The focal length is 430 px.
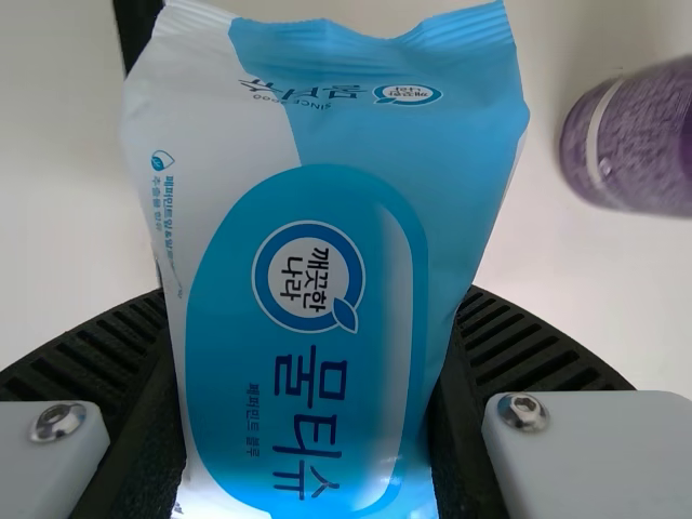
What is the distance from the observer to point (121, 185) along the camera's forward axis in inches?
6.85

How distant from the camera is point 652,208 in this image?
0.151m

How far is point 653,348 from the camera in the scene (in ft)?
0.694

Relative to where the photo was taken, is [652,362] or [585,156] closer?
[585,156]

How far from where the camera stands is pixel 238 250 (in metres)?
0.072

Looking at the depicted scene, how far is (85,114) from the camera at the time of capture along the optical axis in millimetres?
168

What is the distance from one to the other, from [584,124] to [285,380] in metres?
0.161

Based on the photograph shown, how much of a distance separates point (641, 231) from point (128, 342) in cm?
21.8

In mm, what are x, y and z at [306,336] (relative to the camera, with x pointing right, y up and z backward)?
(-7, -14, -74)

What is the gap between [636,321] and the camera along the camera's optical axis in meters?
0.208

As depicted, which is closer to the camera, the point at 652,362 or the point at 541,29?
the point at 541,29

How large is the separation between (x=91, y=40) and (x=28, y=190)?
0.065m

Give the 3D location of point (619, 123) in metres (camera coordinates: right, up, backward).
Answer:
(0.098, 0.048, -0.151)

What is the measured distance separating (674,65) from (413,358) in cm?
13.9

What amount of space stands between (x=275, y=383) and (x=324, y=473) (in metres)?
0.020

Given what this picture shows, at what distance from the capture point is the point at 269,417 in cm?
7.7

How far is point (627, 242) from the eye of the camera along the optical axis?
0.654ft

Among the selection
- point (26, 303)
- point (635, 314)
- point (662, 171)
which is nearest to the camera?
point (662, 171)

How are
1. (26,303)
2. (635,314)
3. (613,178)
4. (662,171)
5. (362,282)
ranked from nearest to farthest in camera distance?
(362,282), (662,171), (613,178), (26,303), (635,314)

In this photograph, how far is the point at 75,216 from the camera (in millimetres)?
175

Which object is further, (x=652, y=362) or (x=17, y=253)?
(x=652, y=362)

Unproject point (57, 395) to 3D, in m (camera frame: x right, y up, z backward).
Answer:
(-0.048, -0.023, -0.070)

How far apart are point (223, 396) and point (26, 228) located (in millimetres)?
151
